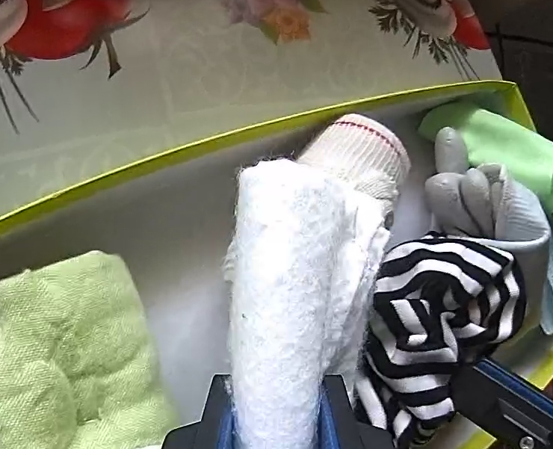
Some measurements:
[request] Depth estimate for the point at column 403, row 391, please. A rough figure will do.
[reply] 5 in
[request] What is the range offset of the red-striped sock seen at column 362, row 149 behind the white towel seen at column 288, row 311? A rough figure will do.
[reply] 2 in
[request] Tell me if the flowered table seen at column 142, row 70 is nearer to the camera than 3.5 in.
[reply] no
[request] The point at column 403, row 391 from the green towel seen at column 59, row 355, distance? A rough figure will do.
[reply] 4 in
[request] Which is closest to the camera between the point at column 527, row 5 and the yellow-green tray seen at column 156, row 165?
[reply] the yellow-green tray seen at column 156, row 165
[request] Distance from camera: which is greater, the point at column 486, row 353 or the green towel seen at column 59, row 355?
[reply] the point at column 486, row 353
